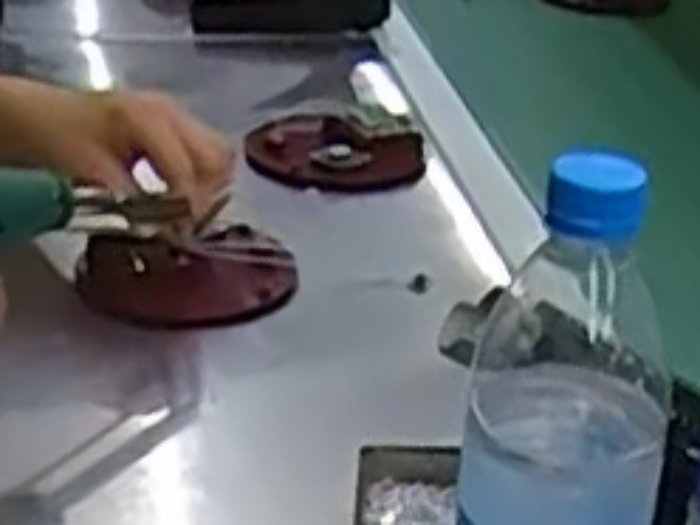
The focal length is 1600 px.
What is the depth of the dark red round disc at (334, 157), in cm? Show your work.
Opposite edges: (244, 152), (425, 152)
Physical size: about 11.7 cm
Apparent size = 425 - 244 = 181 px
Depth = focal length * physical size / apparent size = 1600 * 11.7 / 181 = 103.4 cm
